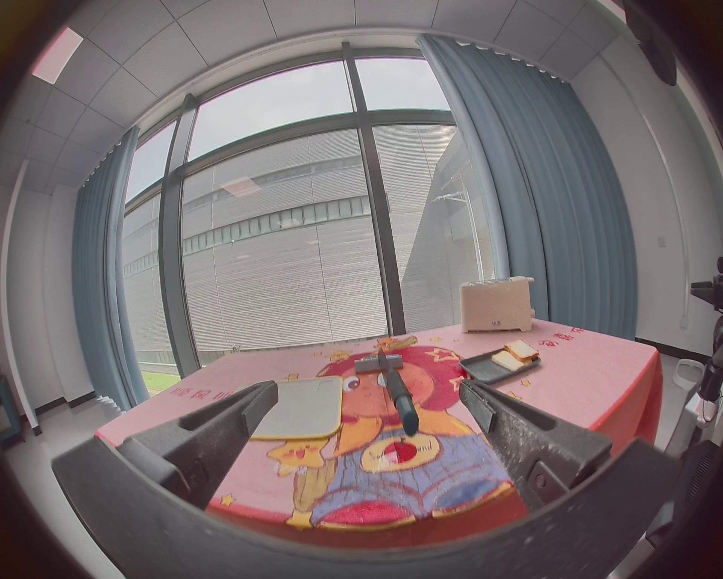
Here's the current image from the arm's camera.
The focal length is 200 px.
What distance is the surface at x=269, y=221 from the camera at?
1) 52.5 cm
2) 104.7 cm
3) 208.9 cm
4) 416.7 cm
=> 2) 104.7 cm
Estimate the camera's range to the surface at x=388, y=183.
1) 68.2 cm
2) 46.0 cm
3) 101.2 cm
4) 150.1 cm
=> 3) 101.2 cm
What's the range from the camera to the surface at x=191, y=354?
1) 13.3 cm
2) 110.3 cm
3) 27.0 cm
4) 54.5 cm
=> 2) 110.3 cm
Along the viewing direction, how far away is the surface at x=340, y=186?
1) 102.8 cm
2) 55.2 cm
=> 1) 102.8 cm
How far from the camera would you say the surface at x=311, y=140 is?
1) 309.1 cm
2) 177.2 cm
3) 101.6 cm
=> 3) 101.6 cm
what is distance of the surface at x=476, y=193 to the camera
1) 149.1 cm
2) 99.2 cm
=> 2) 99.2 cm
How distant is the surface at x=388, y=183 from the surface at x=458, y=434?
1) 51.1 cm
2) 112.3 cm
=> 2) 112.3 cm
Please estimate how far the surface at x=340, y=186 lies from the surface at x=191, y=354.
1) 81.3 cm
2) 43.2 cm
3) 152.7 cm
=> 3) 152.7 cm
